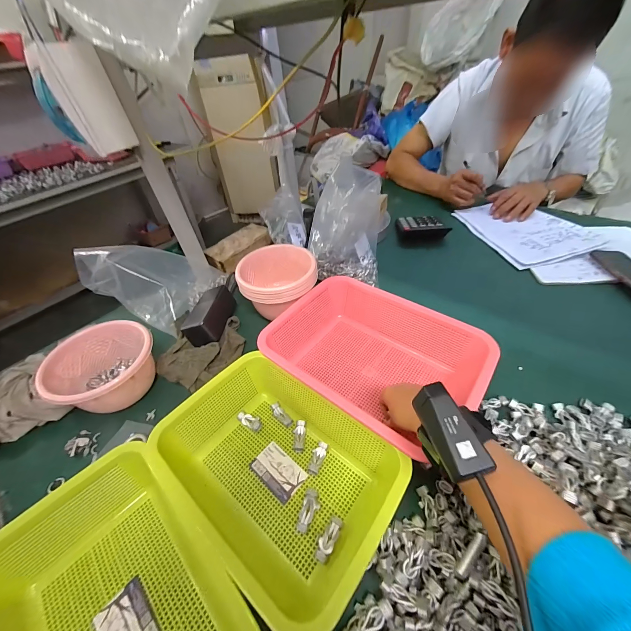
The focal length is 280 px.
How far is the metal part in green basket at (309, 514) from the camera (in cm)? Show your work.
Opposite edges: (315, 490), (301, 533)
Real span ≈ 5.3 cm
Apparent span = √((315 - 301)² + (533 - 490)²) = 45 px
Depth = focal length × real span / apparent span = 280 × 5.3 / 45 = 33.0 cm
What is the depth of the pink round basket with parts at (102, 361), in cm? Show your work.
Opposite edges: (35, 373), (155, 372)
Real span ≈ 19.2 cm
Apparent span = √((155 - 35)² + (373 - 372)²) = 120 px
Depth = focal length × real span / apparent span = 280 × 19.2 / 120 = 44.8 cm
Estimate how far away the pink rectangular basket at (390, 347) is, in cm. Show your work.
Opposite edges: (309, 291), (478, 408)
Real span ≈ 32.6 cm
Apparent span = √((478 - 309)² + (408 - 291)²) = 206 px
Depth = focal length × real span / apparent span = 280 × 32.6 / 206 = 44.3 cm
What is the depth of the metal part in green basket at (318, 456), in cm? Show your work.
Opposite edges: (324, 442), (310, 474)
Real span ≈ 4.6 cm
Apparent span = √((324 - 310)² + (474 - 442)²) = 35 px
Depth = focal length × real span / apparent span = 280 × 4.6 / 35 = 36.8 cm
